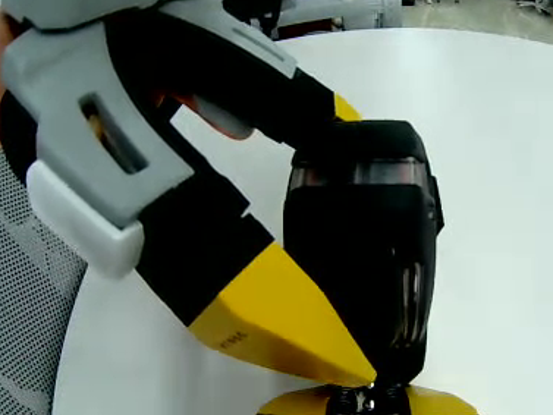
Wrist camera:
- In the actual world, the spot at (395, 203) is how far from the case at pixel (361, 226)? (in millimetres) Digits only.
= 10
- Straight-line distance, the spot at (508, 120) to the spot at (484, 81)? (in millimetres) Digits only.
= 79
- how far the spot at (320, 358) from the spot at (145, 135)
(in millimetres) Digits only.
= 63
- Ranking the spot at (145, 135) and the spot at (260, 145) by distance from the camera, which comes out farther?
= spot at (260, 145)
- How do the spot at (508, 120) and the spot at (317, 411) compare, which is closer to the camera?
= spot at (317, 411)
